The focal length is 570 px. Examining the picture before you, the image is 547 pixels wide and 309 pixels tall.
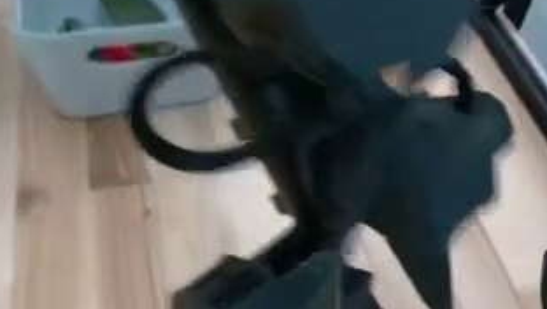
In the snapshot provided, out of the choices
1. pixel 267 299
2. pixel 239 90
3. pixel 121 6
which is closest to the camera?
pixel 267 299

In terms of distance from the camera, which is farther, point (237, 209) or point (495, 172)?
point (237, 209)

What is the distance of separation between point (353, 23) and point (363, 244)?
25.3 centimetres

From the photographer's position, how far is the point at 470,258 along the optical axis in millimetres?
378

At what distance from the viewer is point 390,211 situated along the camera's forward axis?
0.22 metres

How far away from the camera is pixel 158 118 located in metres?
0.46

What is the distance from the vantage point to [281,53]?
0.580 ft

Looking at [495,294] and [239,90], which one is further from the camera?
[495,294]

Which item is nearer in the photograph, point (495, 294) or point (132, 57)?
point (495, 294)

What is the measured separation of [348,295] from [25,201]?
253 mm

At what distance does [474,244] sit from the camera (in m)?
0.39

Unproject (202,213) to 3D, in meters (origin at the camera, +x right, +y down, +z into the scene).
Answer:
(-0.046, 0.040, 0.401)

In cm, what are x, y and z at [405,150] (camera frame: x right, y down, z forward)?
(4.7, -0.2, 19.8)

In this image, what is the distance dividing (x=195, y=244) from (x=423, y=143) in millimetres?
222

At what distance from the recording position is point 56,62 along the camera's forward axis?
0.41m

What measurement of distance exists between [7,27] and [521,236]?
44.5cm

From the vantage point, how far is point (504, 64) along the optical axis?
508mm

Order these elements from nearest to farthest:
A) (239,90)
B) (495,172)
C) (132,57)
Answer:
(495,172), (239,90), (132,57)

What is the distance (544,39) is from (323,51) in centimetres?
218.6

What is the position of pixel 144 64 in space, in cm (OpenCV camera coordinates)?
(-8.6, -6.2, 42.3)

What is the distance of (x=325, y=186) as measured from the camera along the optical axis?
0.764 ft

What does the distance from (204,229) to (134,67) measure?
12.4 centimetres

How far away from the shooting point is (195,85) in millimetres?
451
